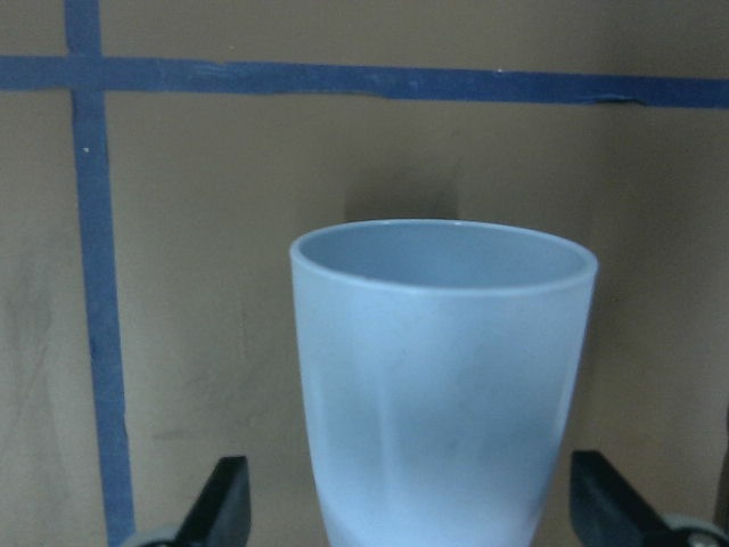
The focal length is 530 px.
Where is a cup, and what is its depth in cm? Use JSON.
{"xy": [444, 376], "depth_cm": 12.7}
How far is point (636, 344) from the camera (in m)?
0.201
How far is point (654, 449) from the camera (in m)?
0.210
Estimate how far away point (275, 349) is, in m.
0.185
